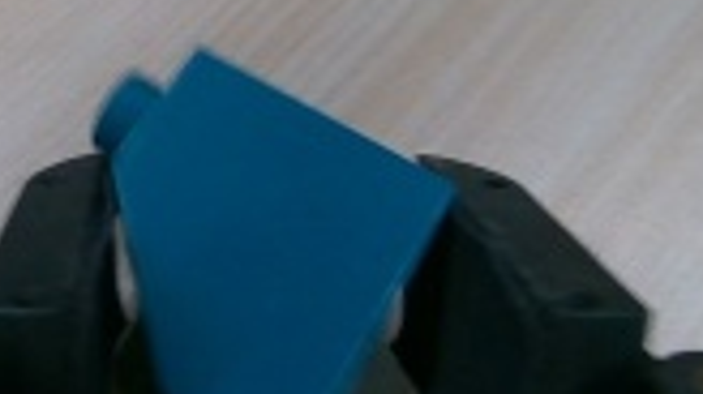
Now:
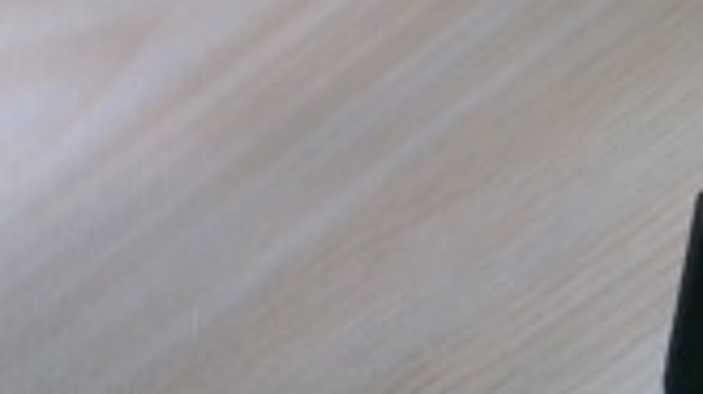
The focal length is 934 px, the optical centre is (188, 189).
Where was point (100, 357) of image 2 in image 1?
out of view
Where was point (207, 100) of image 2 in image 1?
out of view
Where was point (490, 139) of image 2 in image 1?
out of view
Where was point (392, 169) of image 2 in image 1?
out of view
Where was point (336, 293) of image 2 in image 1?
out of view
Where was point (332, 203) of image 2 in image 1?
out of view
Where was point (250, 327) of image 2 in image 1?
out of view
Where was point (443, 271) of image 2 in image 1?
out of view
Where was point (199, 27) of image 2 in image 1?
out of view
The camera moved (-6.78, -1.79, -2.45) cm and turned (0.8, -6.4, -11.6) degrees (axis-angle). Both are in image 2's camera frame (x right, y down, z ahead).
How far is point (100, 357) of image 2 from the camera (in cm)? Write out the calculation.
In image 1: out of view, so can't triangulate
Depth ≈ 14.7 cm
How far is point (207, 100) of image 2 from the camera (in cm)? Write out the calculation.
In image 1: out of view, so can't triangulate
Depth ≈ 16.3 cm
